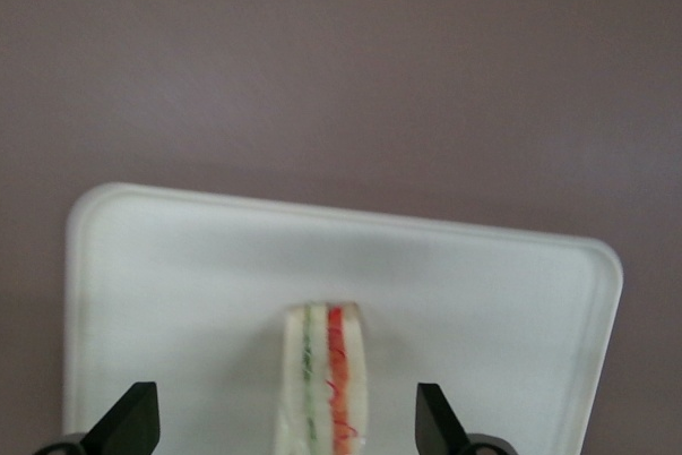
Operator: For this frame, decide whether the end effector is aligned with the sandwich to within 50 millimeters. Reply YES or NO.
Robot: NO
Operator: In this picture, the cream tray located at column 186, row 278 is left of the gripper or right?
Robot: Left
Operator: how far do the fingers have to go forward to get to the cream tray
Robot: About 132 millimeters
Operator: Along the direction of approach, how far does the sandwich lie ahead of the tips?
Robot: About 118 millimeters
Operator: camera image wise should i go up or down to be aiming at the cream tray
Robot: Up
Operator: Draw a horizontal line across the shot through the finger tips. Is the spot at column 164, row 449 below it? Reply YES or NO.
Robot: YES
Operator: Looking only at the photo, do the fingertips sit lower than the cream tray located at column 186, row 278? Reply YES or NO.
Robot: YES
